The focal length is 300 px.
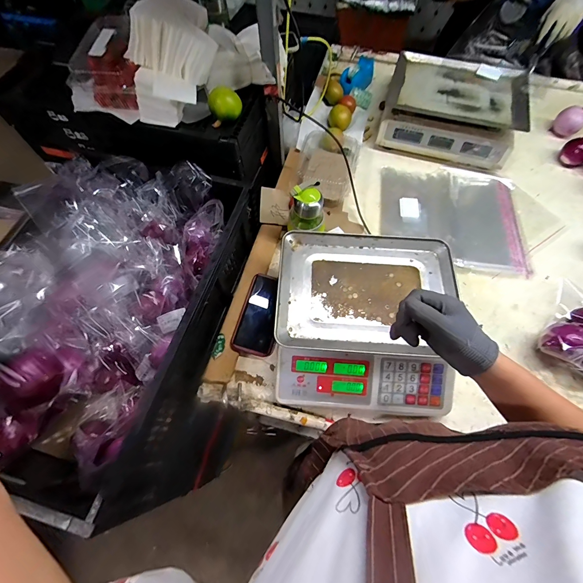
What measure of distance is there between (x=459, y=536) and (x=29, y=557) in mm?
357

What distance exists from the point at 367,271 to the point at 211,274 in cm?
29.0

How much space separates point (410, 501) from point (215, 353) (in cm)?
45.2

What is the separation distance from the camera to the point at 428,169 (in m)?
0.834

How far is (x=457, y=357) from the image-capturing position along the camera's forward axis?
13.37 inches

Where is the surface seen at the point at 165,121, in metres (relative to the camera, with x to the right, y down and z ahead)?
(-0.248, -0.334, 0.596)

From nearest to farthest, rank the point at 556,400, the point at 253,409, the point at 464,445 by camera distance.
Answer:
the point at 464,445, the point at 556,400, the point at 253,409

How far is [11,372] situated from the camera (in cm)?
34.5

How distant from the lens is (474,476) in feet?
0.679

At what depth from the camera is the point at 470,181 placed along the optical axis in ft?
2.681

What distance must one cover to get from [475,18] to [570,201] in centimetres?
71.2

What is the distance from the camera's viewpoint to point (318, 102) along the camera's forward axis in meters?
0.936

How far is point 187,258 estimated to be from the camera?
626mm

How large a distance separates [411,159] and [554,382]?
0.627 metres

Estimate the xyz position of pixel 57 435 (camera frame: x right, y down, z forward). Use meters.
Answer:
(-0.459, 0.283, 0.595)

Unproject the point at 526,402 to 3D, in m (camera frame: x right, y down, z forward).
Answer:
(0.258, 0.122, 0.332)

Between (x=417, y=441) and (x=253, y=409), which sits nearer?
(x=417, y=441)

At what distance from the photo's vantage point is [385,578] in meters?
0.153

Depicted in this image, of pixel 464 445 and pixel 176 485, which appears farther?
pixel 176 485

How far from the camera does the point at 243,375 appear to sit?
58.7 centimetres

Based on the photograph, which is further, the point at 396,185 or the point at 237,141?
the point at 396,185

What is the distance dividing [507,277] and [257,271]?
0.564m

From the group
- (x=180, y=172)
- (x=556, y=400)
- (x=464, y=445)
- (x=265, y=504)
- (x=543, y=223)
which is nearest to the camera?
(x=464, y=445)
